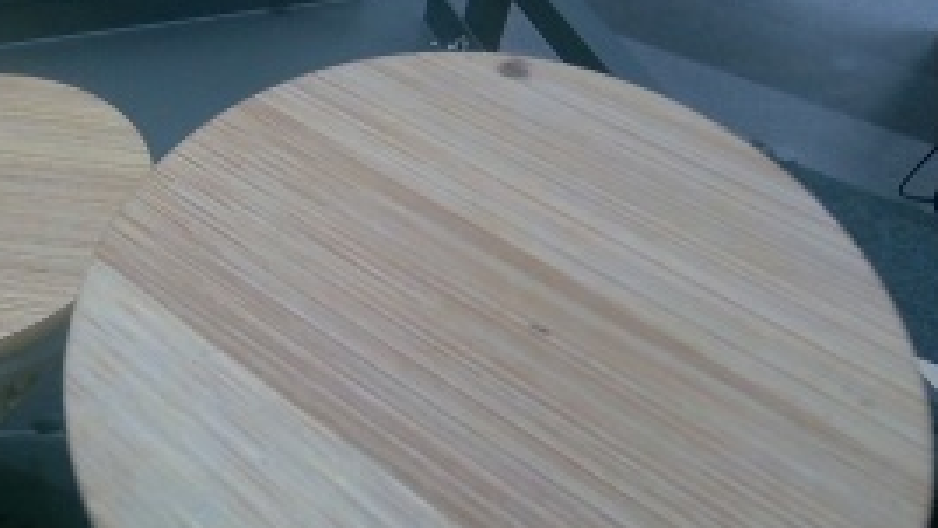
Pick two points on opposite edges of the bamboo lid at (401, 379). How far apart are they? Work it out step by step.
Physical span ≈ 7.8 cm
Endpoints: (68, 379), (918, 379)
Apparent span = 918 - 68 = 850 px
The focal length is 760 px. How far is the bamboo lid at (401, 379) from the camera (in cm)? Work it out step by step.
Distance = focal length × physical span / apparent span = 760 × 7.8 / 850 = 7.0 cm
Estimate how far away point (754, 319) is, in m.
0.073
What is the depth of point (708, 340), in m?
0.072
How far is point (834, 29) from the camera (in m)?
1.675
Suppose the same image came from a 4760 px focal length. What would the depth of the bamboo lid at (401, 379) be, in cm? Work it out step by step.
Distance = focal length × physical span / apparent span = 4760 × 7.8 / 850 = 43.7 cm
